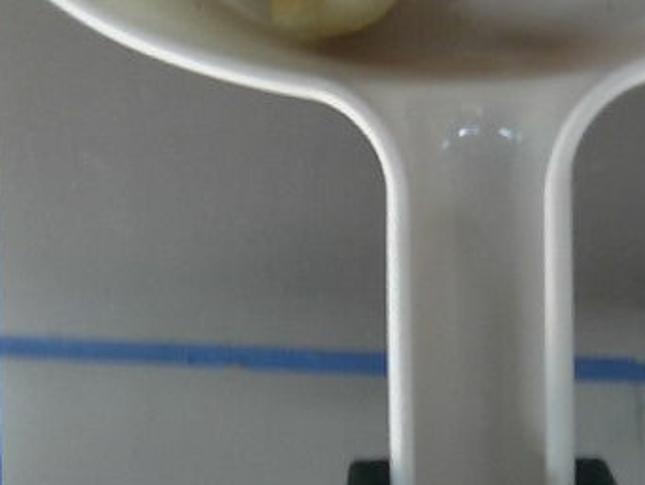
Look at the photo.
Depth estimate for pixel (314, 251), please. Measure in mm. 365 mm
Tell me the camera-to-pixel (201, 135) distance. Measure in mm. 377 mm
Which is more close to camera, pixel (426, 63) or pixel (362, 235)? pixel (426, 63)
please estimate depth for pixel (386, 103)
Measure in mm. 162 mm
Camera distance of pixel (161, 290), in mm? 382 mm
